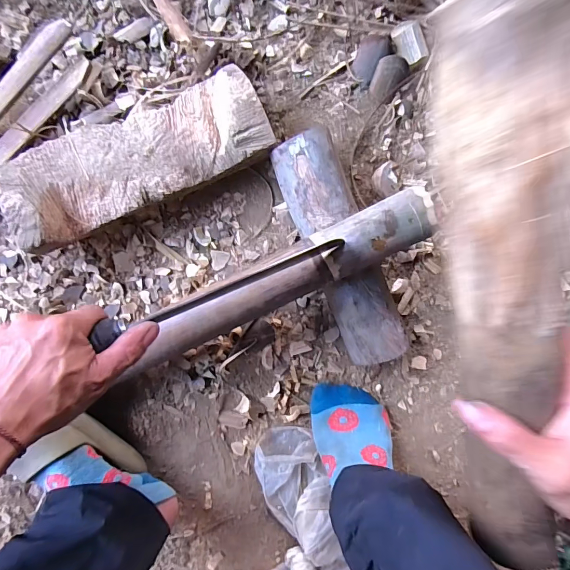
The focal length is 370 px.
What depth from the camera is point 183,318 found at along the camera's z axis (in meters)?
0.390

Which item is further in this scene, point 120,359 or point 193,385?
point 193,385

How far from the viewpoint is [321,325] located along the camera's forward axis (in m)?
0.485

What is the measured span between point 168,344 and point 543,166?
13.47 inches

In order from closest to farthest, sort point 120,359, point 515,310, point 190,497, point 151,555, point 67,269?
point 515,310 < point 120,359 < point 151,555 < point 67,269 < point 190,497

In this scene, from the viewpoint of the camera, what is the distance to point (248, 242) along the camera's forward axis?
1.543ft

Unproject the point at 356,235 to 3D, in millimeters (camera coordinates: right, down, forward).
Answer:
(70, -49, 376)

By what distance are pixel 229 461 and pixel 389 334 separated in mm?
266

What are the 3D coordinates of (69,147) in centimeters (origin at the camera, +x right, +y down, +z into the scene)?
(-23.2, -14.8, 39.5)

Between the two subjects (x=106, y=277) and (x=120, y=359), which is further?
(x=106, y=277)

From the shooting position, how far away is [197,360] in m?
0.466

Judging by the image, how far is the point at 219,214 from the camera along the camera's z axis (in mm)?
462

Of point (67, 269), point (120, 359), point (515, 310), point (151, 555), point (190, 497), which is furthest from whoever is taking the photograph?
point (190, 497)

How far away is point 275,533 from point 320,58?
61.6cm

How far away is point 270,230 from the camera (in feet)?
1.544

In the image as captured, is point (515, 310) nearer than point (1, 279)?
Yes

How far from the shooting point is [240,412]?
48.3cm

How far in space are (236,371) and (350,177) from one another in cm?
28.5

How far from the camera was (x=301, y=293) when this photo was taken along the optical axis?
395 mm

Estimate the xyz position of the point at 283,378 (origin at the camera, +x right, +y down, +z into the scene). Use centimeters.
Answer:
(-0.3, 12.2, 48.7)

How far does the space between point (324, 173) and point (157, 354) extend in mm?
263

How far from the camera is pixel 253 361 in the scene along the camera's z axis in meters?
0.485

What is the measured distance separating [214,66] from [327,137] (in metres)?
0.161
